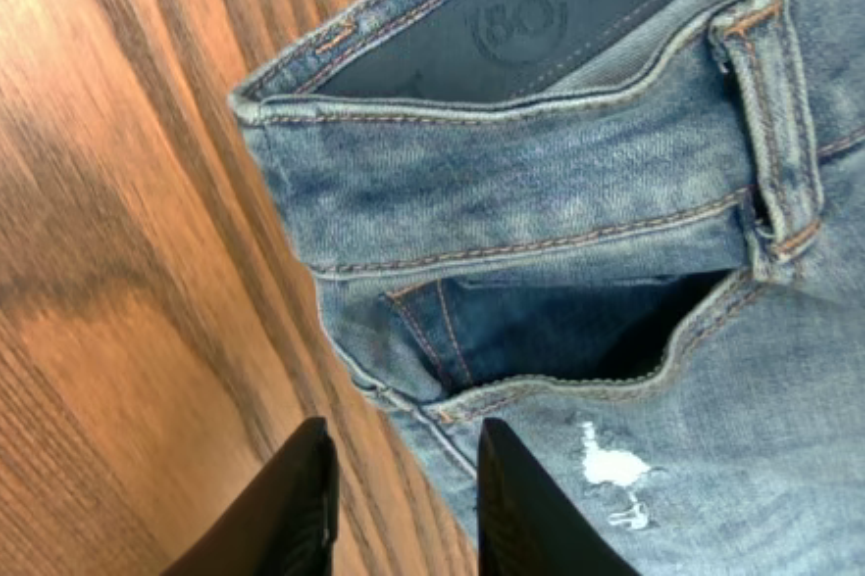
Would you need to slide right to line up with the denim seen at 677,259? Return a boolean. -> True
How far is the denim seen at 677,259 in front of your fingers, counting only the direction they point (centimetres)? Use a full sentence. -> Projected onto the approach axis, the distance from the fingertips to the denim seen at 677,259 comes to 7.3 centimetres.
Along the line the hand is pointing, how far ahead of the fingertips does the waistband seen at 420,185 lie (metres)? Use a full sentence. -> The waistband seen at 420,185 lies ahead of the gripper tips, along the gripper axis, by 0.071 metres.
